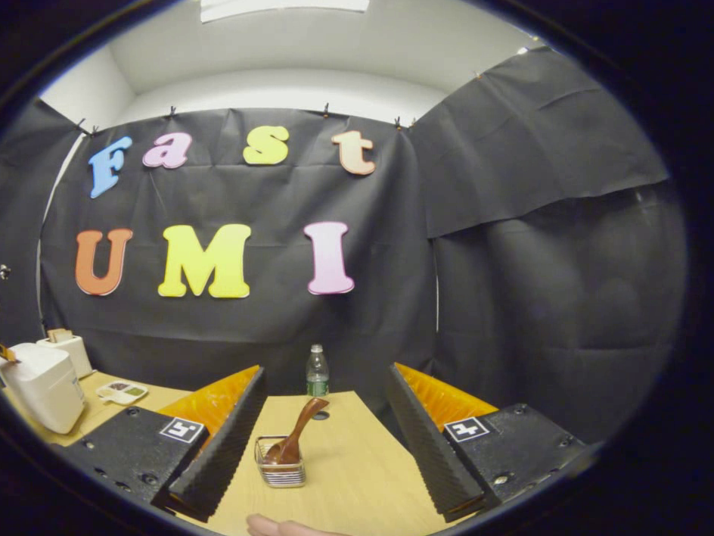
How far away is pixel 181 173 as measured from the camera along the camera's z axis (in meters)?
0.75

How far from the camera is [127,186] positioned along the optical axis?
23.80 inches

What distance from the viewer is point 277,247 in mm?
861

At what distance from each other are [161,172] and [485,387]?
1.60 m

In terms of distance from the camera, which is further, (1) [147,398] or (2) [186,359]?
(2) [186,359]

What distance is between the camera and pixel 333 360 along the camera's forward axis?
839 millimetres

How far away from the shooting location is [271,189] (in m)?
0.90

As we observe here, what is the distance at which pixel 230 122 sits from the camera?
2.836 feet

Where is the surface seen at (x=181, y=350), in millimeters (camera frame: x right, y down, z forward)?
(-630, 345, 662)

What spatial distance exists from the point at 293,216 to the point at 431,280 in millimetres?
644

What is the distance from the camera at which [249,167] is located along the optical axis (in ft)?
2.89

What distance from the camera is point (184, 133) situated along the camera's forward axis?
0.74 metres

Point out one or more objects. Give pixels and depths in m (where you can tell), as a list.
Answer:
- small wire chopstick holder [279, 472]
- wooden spoon [290, 444]: 0.288 m
- cooker [42, 384]

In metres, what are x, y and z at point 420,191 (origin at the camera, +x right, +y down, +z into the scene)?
(0.319, -0.416, 1.100)

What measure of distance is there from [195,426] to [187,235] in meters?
0.93

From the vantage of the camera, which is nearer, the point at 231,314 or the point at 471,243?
the point at 231,314

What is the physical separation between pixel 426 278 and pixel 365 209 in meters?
0.42

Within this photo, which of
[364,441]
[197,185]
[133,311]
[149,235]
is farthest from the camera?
[197,185]
